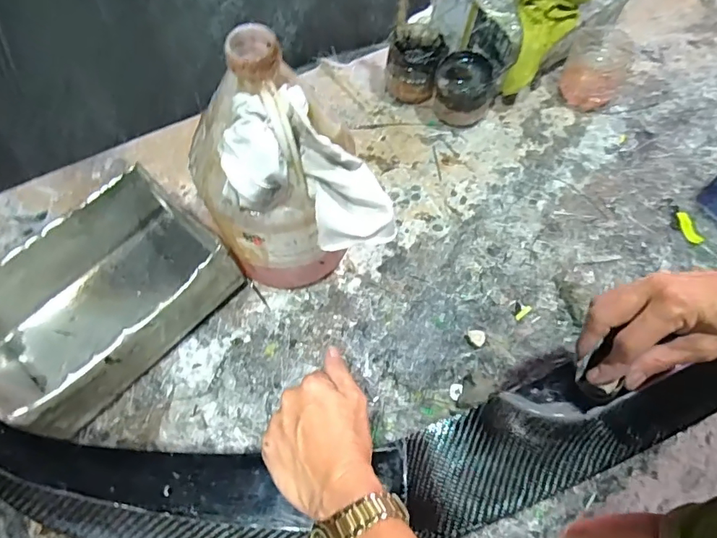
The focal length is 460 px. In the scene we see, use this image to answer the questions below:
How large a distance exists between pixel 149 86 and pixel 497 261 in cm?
105.2

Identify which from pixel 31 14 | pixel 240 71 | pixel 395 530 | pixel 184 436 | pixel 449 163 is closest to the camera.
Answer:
pixel 395 530

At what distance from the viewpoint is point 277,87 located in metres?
0.349

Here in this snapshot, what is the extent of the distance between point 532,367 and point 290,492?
0.300m

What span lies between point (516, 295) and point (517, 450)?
0.695 ft

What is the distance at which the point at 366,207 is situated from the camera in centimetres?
41.0

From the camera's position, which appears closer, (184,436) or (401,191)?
(184,436)

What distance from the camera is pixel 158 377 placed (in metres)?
0.523

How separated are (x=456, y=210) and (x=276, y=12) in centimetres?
100.3

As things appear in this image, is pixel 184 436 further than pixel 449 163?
No

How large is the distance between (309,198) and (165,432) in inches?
11.90

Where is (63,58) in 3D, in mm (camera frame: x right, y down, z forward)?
(-686, -489, 1076)

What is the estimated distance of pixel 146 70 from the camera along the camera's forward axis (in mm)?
1178

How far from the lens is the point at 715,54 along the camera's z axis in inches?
28.36

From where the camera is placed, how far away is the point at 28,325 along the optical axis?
0.540 meters

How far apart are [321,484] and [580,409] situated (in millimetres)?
218

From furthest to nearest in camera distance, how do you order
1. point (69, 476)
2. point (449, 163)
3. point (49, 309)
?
1. point (449, 163)
2. point (49, 309)
3. point (69, 476)

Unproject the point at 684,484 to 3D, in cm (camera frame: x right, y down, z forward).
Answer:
(81.6, 53.9, 115.7)

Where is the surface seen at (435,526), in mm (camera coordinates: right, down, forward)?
(62, 208, 374)

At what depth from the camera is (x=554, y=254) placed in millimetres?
575

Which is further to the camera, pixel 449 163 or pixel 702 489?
pixel 702 489

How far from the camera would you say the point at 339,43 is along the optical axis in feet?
4.698

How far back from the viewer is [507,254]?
58.3 cm
